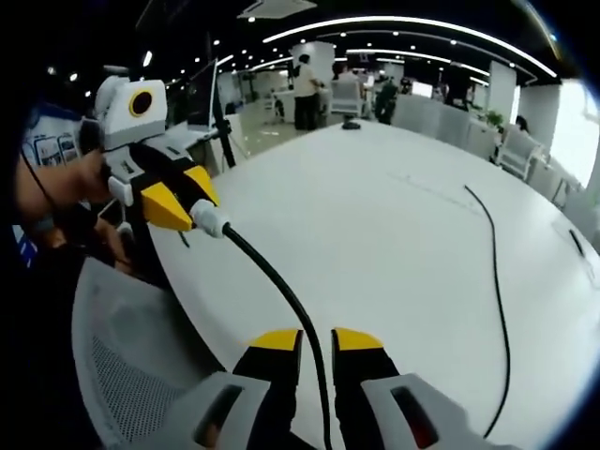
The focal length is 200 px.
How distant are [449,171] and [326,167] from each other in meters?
0.440

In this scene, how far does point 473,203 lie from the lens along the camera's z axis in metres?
0.405

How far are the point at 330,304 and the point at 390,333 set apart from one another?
0.309ft

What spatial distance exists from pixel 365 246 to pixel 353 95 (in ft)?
9.659

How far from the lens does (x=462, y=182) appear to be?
489mm

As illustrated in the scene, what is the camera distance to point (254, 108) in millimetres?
4324

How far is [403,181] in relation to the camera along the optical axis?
1.600ft

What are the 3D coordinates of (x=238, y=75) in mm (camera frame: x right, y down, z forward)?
(-1943, -4366, 3957)

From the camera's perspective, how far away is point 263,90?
14.277 ft

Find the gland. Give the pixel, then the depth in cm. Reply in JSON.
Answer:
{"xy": [213, 220], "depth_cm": 11.9}

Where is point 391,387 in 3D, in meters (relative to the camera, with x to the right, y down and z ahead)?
(0.026, 0.049, 0.044)

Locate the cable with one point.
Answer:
[282, 286]

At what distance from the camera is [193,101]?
533 millimetres

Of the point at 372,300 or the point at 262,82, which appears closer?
the point at 372,300

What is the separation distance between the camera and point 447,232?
340 mm

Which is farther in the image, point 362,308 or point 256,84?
point 256,84

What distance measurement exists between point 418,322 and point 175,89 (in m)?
5.758

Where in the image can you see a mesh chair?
(122, 375)

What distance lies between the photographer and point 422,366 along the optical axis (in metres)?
0.179

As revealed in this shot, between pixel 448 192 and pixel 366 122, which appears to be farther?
pixel 366 122
